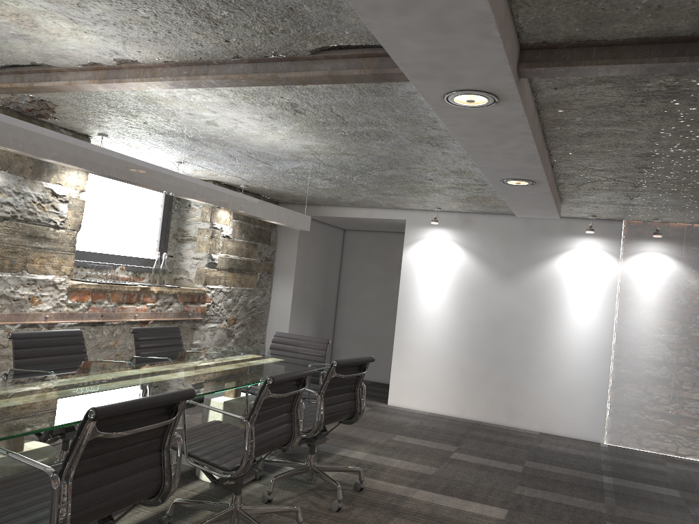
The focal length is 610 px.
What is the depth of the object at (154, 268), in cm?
538.9
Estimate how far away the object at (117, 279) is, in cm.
502.7
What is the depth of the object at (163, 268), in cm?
547.6
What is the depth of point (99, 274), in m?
4.772
